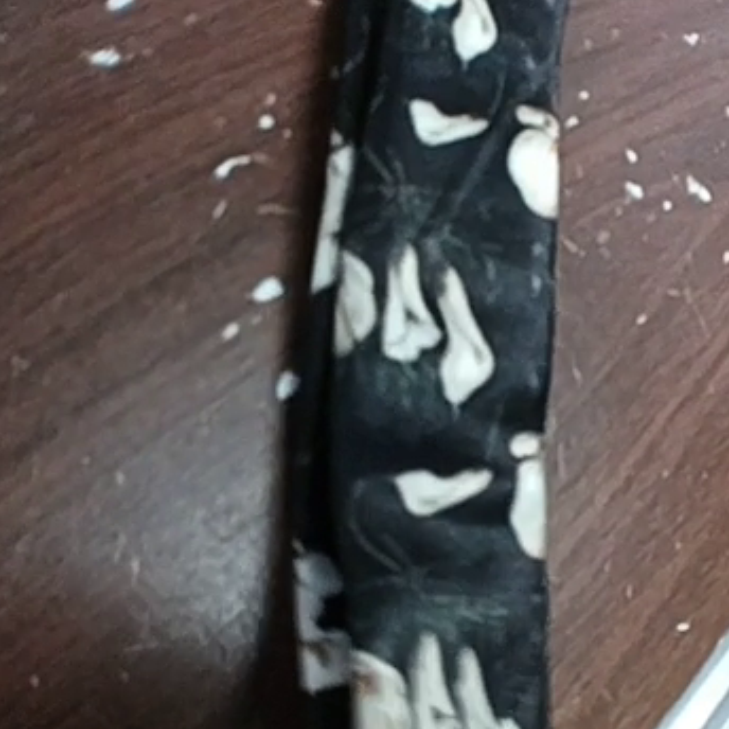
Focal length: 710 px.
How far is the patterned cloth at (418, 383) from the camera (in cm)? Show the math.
Actual span ≈ 3.4 cm
Opposite edges: (302, 380), (548, 387)
Span in the image = √((548 - 302)² + (387 - 380)²) = 246 px
Distance = focal length · actual span / span in the image = 710 · 3.4 / 246 = 9.8 cm
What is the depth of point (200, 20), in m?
0.086
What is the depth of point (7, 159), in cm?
7.4
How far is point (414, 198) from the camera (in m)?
0.094
